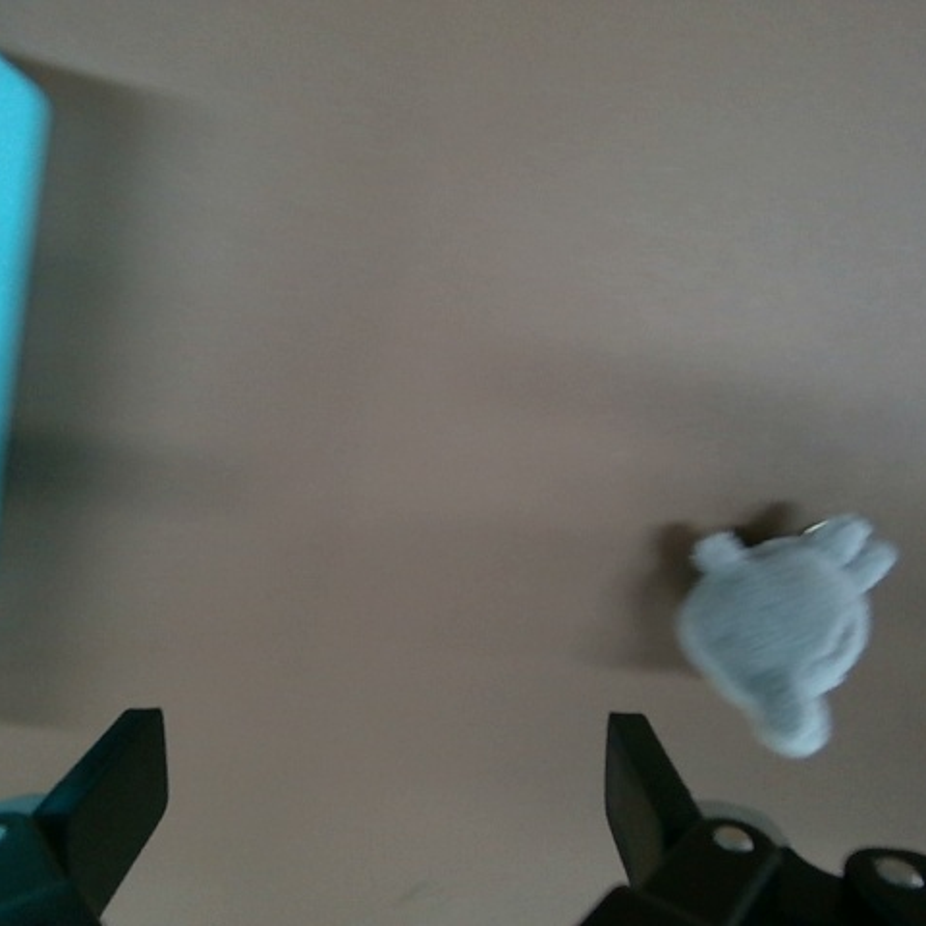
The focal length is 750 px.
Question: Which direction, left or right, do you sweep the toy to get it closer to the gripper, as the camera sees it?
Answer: left

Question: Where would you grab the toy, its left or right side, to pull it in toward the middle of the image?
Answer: left

